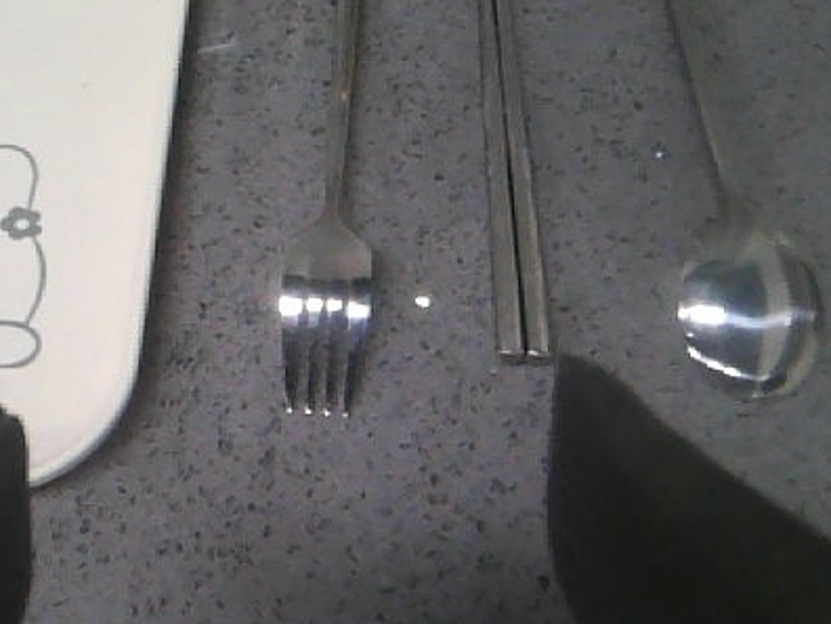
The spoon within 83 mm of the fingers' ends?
no
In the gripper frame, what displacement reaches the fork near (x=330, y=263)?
right 11 mm, down 46 mm and forward 156 mm
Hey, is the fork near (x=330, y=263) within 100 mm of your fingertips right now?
no
